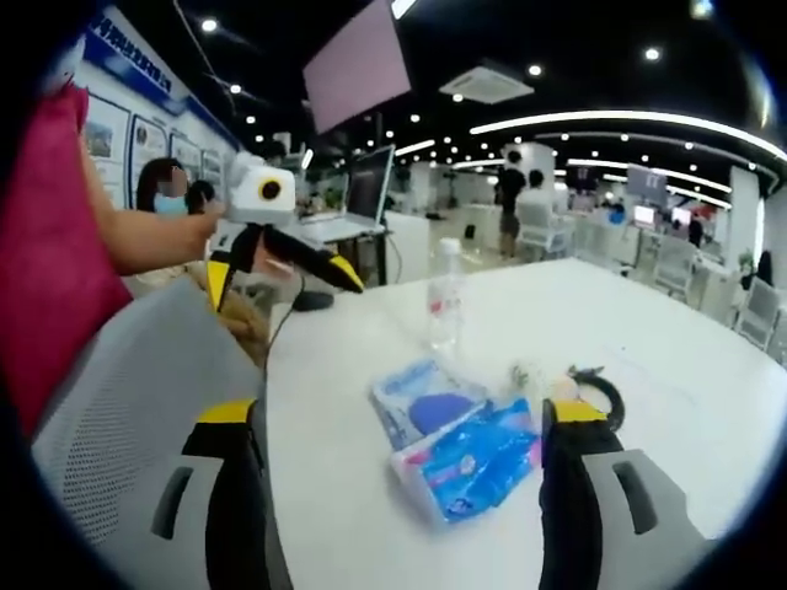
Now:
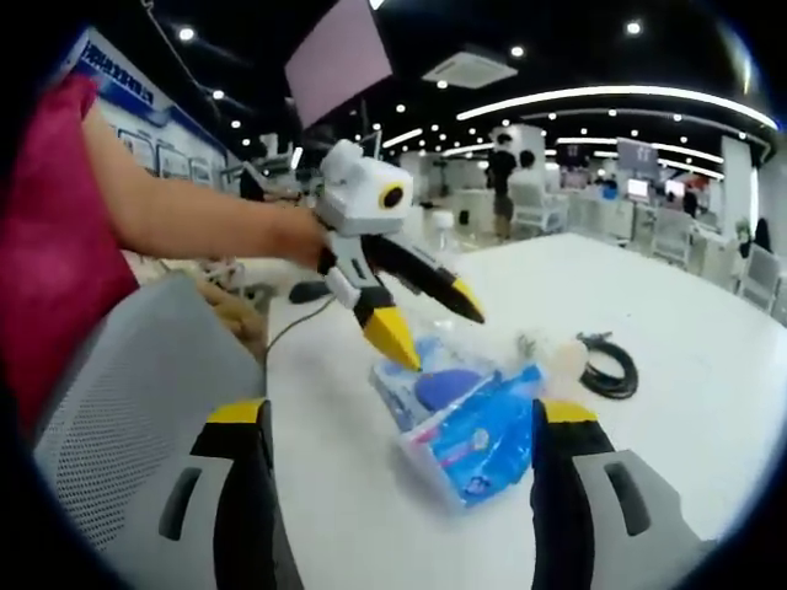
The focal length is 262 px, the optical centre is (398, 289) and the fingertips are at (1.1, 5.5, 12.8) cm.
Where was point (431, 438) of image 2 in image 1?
[421, 460]
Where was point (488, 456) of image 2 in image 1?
[473, 479]
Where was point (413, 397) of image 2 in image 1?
[407, 418]
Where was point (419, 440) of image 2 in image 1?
[410, 461]
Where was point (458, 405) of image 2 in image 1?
[449, 429]
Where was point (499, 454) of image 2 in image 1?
[484, 478]
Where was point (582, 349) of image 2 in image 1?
[572, 384]
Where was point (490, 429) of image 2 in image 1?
[477, 455]
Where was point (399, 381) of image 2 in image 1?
[395, 402]
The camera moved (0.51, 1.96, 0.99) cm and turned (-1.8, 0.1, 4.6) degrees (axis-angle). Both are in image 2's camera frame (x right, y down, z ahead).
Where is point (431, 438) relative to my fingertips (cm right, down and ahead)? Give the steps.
Match in image 1: (421, 460)
Lens distortion: too large to triangulate
Estimated depth ≈ 16.3 cm
Right of the camera ≈ 2.3 cm
Down from the camera ≈ 10.6 cm
From the fingertips = (right, down, depth) − fingertips = (2.3, 10.6, 16.3) − (1.1, 5.5, 12.8) = (1.2, 5.1, 3.5) cm
Would closing now pinch that exact spot? no
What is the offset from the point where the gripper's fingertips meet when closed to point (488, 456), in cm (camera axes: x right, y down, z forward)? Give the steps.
Match in image 1: (473, 479)
Lens distortion: too large to triangulate
Estimated depth ≈ 16.4 cm
Right of the camera ≈ 6.9 cm
Down from the camera ≈ 12.9 cm
From the fingertips = (right, down, depth) − fingertips = (6.9, 12.9, 16.4) − (1.1, 5.5, 12.8) = (5.8, 7.4, 3.6) cm
Would closing now pinch that exact spot? no
